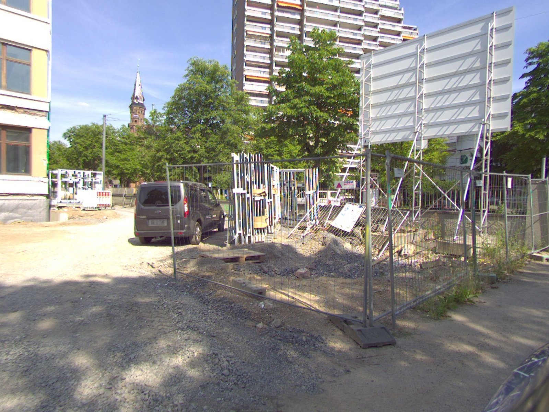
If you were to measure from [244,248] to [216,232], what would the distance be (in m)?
4.82

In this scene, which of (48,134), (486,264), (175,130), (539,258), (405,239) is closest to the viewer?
(486,264)

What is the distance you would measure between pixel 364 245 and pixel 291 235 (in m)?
2.78

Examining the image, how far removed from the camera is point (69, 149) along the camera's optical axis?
4850 centimetres

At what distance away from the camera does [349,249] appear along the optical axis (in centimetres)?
861

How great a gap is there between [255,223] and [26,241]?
677 cm

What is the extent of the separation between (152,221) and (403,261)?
6.51m

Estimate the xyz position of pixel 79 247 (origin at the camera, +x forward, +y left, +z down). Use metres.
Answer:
(8.89, 5.28, 1.07)

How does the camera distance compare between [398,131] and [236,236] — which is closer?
[236,236]

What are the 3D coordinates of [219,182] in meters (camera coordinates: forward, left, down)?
(4.92, 0.80, -0.32)

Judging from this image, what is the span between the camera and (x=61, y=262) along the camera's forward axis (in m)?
7.00

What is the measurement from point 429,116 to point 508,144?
79.1 feet

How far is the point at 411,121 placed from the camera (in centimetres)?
1281

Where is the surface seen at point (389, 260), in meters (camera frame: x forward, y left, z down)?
(8.71, -2.84, 1.30)

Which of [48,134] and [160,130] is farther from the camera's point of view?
[160,130]

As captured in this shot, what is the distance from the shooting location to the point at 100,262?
7146 mm

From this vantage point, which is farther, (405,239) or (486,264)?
(405,239)

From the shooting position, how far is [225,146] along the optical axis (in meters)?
27.1

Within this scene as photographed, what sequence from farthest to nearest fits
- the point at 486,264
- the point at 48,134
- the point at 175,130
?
the point at 175,130 > the point at 48,134 > the point at 486,264

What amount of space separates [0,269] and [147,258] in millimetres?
2734

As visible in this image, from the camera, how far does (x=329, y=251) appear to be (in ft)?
26.1

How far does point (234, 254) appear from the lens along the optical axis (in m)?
6.97

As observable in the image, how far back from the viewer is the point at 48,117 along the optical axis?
18.3m
